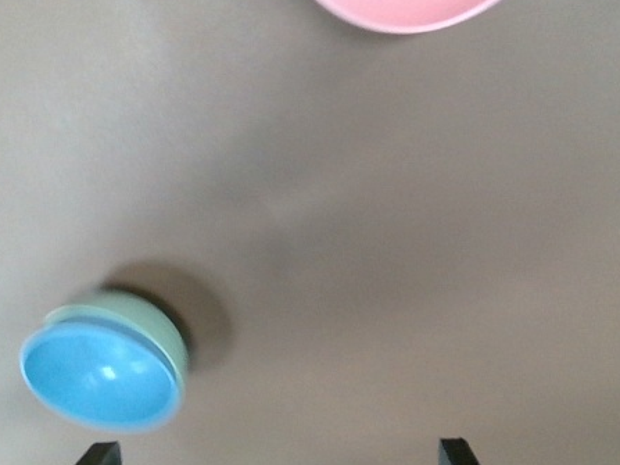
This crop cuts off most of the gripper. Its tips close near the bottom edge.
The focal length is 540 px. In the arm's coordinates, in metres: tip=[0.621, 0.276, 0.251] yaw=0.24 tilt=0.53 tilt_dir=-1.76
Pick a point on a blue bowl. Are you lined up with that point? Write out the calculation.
Blue bowl: at (95, 369)
Going straight down, the gripper lands at: (384, 139)
Error right in the picture ≈ -0.249 m
Error up in the picture ≈ -0.228 m
Picture right, in the arm's axes = (cos(yaw), sin(yaw)) = (cos(0.24), sin(0.24)) = (0.971, 0.238)
Picture up, in the arm's axes = (-sin(yaw), cos(yaw)) = (-0.238, 0.971)
Move = error right · picture right + error up · picture up = -0.249 · (0.971, 0.238) + (-0.228) · (-0.238, 0.971) = (-0.188, -0.281) m
Target = tip + move = (0.621, 0.276) + (-0.188, -0.281) = (0.433, -0.005) m
Distance to move = √((-0.188)² + (-0.281)²) = 0.338 m
Lined up (within 0.02 m)? 0.338 ≥ 0.02, so no
